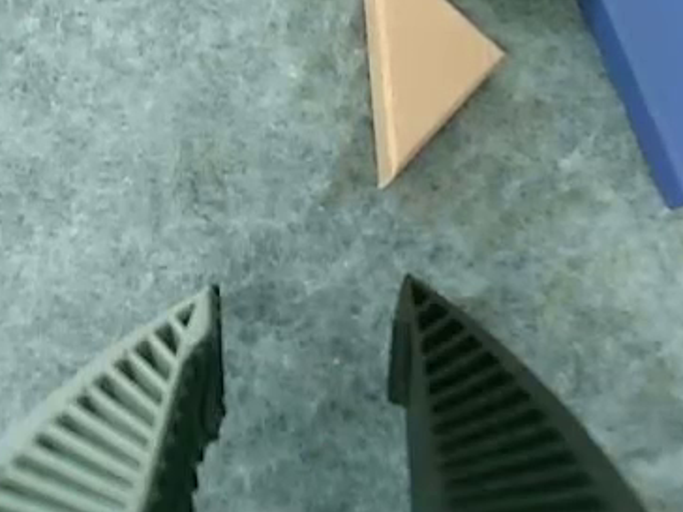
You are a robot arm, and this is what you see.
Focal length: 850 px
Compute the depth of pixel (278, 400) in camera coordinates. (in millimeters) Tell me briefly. Pixel (278, 400) lies at roughly 147 mm from the camera.
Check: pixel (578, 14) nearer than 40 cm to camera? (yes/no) yes
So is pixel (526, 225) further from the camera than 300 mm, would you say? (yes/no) no
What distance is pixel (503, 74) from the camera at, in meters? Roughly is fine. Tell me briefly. The range from the camera to pixel (503, 74) is 0.16 m.
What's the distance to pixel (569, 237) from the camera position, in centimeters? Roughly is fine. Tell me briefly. The estimated depth of pixel (569, 237) from the camera is 16 cm.
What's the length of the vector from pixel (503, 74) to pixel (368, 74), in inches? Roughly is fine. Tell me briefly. The 3D distance between pixel (503, 74) and pixel (368, 74) comes to 1 in.
